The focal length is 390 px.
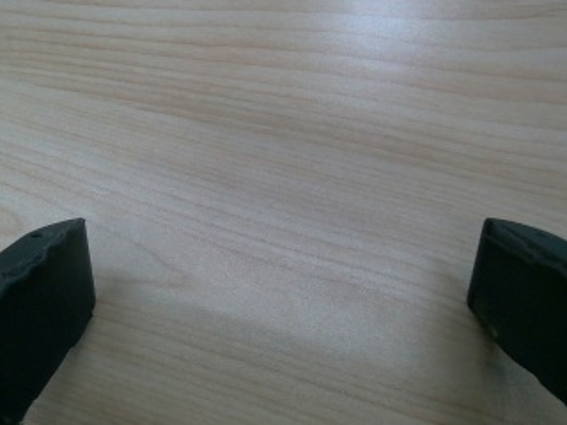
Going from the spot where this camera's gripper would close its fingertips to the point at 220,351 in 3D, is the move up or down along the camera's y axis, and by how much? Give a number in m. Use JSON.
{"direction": "down", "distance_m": 0.026}

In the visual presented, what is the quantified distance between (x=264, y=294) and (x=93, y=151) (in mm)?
67

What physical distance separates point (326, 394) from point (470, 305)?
4.1 cm

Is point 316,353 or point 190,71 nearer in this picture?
point 316,353

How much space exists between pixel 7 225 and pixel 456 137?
0.133 meters

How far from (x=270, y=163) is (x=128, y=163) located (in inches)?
1.65

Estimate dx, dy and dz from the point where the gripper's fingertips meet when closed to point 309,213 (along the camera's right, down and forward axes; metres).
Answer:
(0.008, -0.006, -0.005)

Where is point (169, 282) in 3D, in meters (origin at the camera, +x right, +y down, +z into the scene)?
(-0.029, 0.018, 0.096)

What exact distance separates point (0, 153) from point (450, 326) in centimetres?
13.4

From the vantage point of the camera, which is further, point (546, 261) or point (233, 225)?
point (233, 225)

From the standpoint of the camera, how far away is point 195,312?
93 millimetres

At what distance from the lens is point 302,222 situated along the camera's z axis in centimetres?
10.6

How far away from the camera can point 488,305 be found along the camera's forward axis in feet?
0.270

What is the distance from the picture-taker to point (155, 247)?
0.328ft

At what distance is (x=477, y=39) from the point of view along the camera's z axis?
0.469 ft

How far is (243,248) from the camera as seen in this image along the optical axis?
0.102m

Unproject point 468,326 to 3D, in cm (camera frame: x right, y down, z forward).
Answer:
(4.5, 2.8, 9.8)

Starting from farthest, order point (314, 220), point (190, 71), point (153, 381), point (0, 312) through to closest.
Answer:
point (190, 71) → point (314, 220) → point (153, 381) → point (0, 312)

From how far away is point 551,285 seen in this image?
0.223 ft

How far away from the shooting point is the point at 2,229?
9.8cm

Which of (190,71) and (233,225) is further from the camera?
(190,71)

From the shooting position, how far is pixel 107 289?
3.70 inches

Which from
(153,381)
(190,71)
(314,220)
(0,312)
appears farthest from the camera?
(190,71)

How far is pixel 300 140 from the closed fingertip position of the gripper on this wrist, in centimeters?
2.9

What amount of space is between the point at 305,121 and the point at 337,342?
66mm

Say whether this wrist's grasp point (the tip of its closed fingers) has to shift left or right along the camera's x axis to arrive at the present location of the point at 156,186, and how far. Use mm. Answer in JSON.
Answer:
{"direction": "left", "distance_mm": 35}

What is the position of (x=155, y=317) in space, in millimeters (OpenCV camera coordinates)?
(-32, 26, 92)
